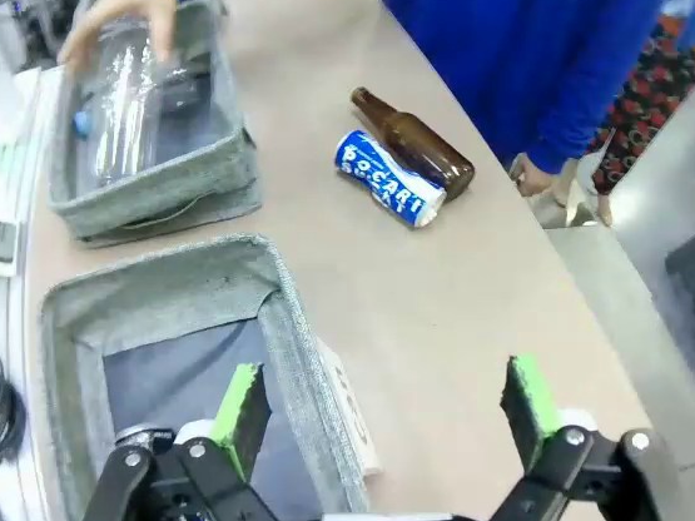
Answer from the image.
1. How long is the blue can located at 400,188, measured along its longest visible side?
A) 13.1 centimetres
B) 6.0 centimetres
A)
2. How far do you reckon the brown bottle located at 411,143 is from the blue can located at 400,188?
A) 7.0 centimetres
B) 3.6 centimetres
A)
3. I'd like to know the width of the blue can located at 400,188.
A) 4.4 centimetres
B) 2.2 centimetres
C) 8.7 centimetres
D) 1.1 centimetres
A)
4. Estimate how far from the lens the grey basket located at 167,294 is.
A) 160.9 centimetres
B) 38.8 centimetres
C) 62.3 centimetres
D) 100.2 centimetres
B)
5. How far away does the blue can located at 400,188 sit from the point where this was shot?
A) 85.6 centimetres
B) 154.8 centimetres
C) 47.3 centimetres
C)
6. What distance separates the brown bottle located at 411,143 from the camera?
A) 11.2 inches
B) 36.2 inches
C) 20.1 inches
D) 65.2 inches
C)
